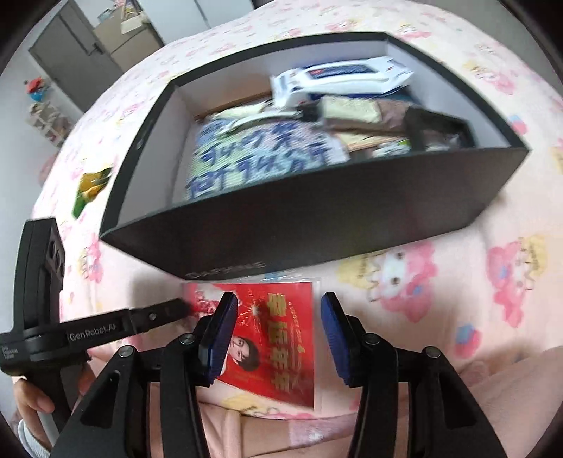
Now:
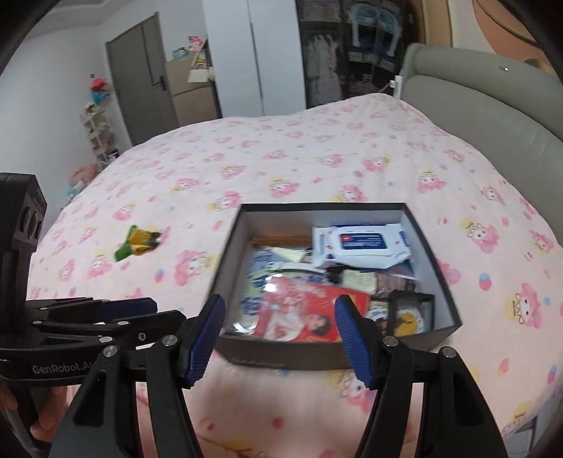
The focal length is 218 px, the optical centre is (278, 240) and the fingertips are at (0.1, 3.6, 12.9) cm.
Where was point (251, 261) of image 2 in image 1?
[197, 137]
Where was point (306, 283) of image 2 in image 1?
[272, 134]
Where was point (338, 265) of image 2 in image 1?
[312, 98]
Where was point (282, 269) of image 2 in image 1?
[235, 128]
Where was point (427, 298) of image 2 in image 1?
[459, 126]
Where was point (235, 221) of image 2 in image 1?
[164, 96]
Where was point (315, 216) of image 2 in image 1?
[270, 62]
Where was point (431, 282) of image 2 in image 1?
[459, 106]
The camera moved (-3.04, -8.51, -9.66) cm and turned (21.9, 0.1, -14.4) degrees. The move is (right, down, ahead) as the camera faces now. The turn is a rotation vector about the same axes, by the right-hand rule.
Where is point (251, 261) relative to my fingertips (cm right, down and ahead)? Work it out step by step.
In image 1: (197, 137)
Lens distortion: too large to triangulate
Depth: about 35.8 cm
Right of the camera = (x - centre x) * depth / focal length = (251 - 278) * 35.8 / 218 = -4.4 cm
Down from the camera = (y - centre y) * depth / focal length = (261 - 240) * 35.8 / 218 = 3.4 cm
Offset = (right, down, depth) - fingertips = (-4.4, 3.4, 35.8) - (0.1, 3.6, 12.9) = (-4.5, -0.2, 22.9) cm
If I closed now, would that point be between the fingertips? no
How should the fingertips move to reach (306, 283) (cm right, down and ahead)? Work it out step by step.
In image 1: (272, 134)
Lens distortion: too large to triangulate
Depth: about 28.4 cm
Right of the camera = (x - centre x) * depth / focal length = (306 - 278) * 28.4 / 218 = 3.6 cm
Down from the camera = (y - centre y) * depth / focal length = (283 - 240) * 28.4 / 218 = 5.6 cm
Offset = (right, down, depth) - fingertips = (3.6, 5.6, 28.4) - (0.1, 3.6, 12.9) = (3.5, 2.0, 15.5) cm
If I closed now, would that point be between the fingertips? no
